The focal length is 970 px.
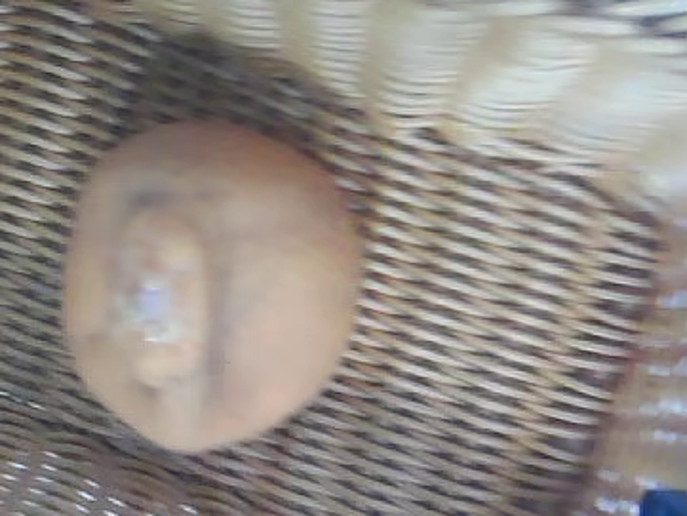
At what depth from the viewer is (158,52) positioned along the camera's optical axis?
27.4 centimetres

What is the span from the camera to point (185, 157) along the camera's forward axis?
23.2 centimetres

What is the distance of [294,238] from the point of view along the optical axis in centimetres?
23.1

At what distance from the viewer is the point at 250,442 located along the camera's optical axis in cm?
28.2

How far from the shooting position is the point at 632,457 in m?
0.27

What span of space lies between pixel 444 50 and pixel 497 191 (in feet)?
0.19

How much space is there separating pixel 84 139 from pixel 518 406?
0.14 m

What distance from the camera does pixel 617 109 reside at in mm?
225

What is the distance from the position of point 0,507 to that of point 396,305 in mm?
122

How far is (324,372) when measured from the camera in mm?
251

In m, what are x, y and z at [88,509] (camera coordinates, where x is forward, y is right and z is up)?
(0.266, -0.070, -0.070)

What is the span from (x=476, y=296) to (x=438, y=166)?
0.123 feet

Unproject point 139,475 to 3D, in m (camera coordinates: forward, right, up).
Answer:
(0.281, -0.059, -0.064)

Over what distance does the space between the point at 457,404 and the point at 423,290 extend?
3.5cm

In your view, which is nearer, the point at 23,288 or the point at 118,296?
the point at 118,296

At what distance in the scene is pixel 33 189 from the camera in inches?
11.04

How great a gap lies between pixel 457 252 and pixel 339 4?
0.08 m

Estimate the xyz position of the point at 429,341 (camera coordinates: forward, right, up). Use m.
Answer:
(0.276, 0.025, -0.024)

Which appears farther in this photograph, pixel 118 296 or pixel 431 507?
pixel 431 507

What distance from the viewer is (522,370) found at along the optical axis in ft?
0.91
